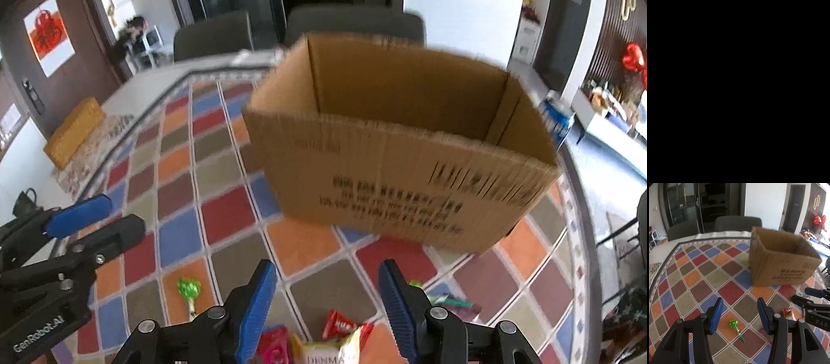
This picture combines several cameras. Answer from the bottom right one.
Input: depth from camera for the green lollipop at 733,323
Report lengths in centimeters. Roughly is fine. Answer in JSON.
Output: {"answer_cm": 19}
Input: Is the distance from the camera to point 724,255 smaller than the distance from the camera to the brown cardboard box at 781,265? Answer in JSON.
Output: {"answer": false}
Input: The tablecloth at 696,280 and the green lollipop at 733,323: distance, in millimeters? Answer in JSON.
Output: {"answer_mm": 209}
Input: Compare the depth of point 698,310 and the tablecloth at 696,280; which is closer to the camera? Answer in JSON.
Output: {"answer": "point 698,310"}
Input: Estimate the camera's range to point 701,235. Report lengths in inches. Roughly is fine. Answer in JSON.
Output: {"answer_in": 22}
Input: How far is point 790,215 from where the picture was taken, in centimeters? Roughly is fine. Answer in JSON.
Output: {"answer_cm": 219}
